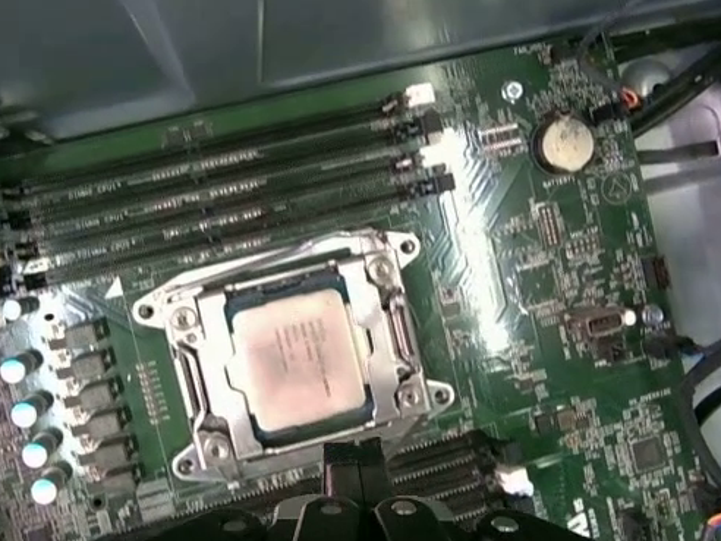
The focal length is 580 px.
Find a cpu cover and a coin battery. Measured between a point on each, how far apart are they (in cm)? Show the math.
Cpu cover: pixel (195, 386), depth ≈ 19.8 cm
Coin battery: pixel (566, 144), depth ≈ 21.1 cm
Offset in the image plane ≈ 15.7 cm
Depth offset = 21.1 - 19.8 = 1.3 cm
Distance = √(offset in the image plane² + depth offset²) = √(15.7² + 1.3²) = 15.8 cm
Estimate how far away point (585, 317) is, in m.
0.208
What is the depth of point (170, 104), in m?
0.192
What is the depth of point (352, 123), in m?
0.205
